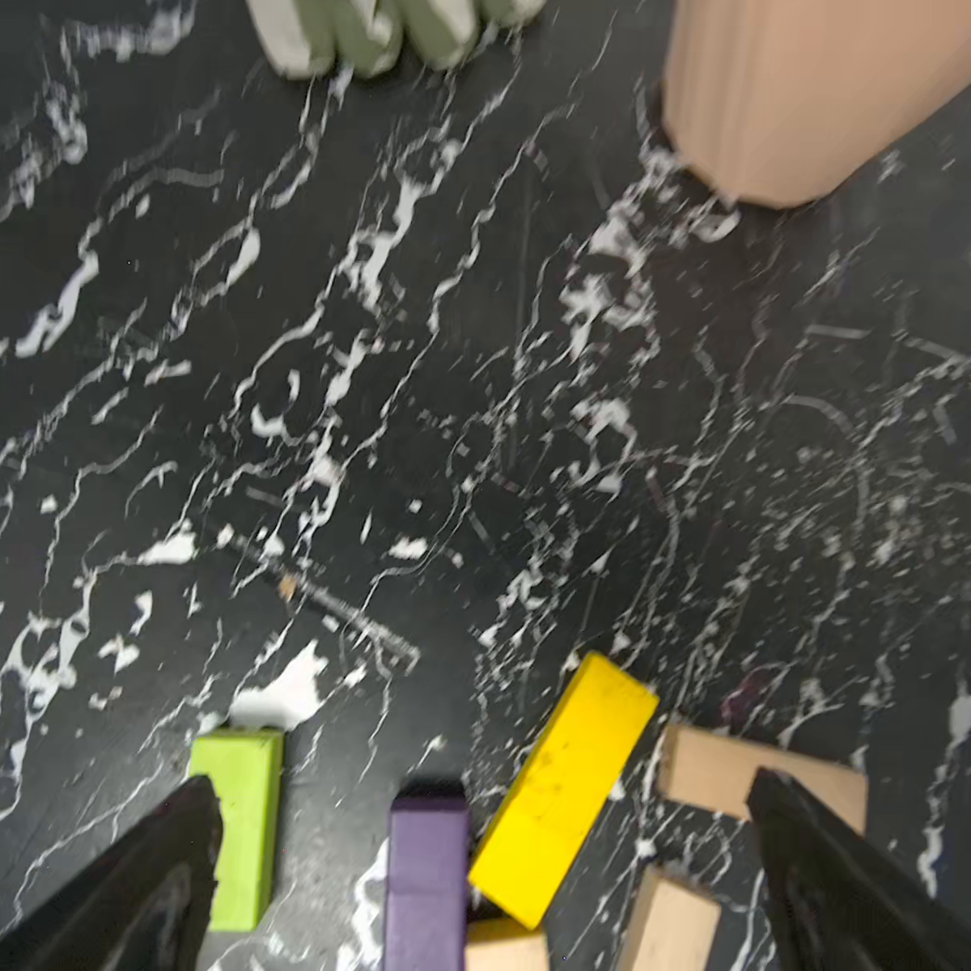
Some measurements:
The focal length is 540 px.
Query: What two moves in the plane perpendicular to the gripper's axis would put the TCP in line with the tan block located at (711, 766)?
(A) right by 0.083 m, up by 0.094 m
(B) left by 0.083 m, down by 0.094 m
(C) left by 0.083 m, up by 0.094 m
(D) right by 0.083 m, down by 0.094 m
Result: (D) right by 0.083 m, down by 0.094 m
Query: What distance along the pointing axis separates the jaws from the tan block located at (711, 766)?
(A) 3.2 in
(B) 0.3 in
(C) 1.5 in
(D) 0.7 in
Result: (A) 3.2 in
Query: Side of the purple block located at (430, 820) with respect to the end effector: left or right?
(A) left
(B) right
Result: (A) left
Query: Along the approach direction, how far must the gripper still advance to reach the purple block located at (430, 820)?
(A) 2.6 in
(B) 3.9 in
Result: (A) 2.6 in
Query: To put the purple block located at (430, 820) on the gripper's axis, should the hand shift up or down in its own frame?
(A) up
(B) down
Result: (B) down
